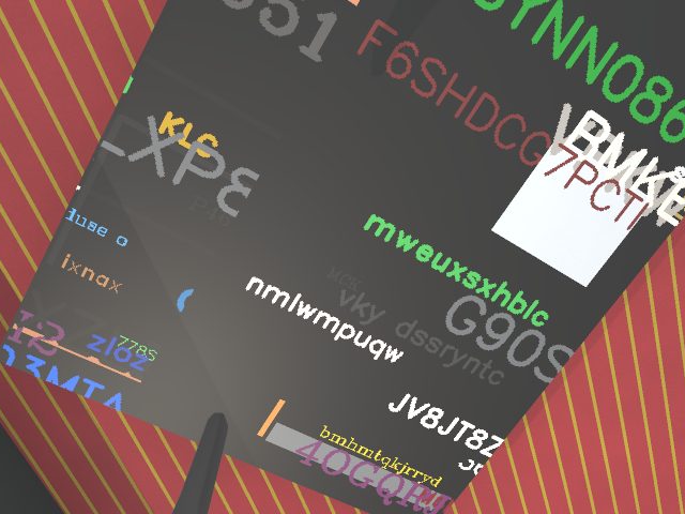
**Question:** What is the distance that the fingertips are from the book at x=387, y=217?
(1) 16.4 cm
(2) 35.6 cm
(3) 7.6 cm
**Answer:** 3

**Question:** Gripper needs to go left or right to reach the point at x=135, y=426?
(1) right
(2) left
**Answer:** 2

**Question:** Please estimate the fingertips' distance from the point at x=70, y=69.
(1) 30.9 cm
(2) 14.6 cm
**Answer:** 2

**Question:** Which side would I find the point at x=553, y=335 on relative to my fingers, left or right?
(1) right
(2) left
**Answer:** 1

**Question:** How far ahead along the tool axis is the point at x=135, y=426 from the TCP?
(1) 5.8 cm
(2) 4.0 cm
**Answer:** 1

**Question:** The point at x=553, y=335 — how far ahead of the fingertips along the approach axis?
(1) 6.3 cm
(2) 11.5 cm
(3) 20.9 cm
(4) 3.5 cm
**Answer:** 1

